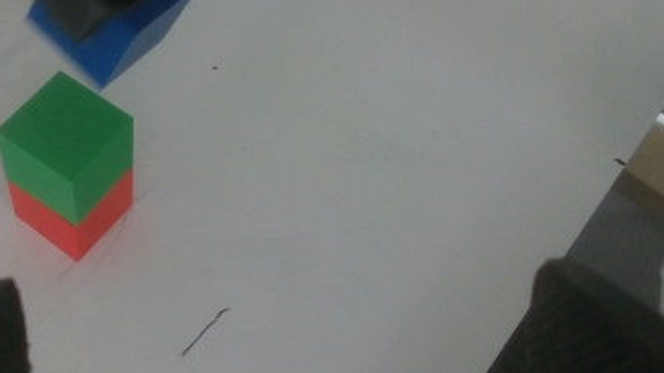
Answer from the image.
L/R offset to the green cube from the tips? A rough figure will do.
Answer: 99 mm left
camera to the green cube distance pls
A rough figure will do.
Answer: Roughly 417 mm
